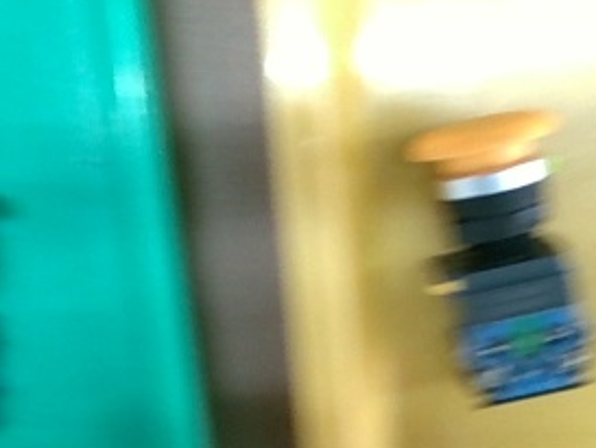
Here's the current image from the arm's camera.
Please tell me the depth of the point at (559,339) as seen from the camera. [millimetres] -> 231 mm.
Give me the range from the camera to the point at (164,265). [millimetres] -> 243 mm.
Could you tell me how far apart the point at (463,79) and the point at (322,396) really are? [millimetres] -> 105 mm.
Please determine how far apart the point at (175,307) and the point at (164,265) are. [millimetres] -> 12 mm.
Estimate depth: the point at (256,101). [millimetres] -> 256 mm.
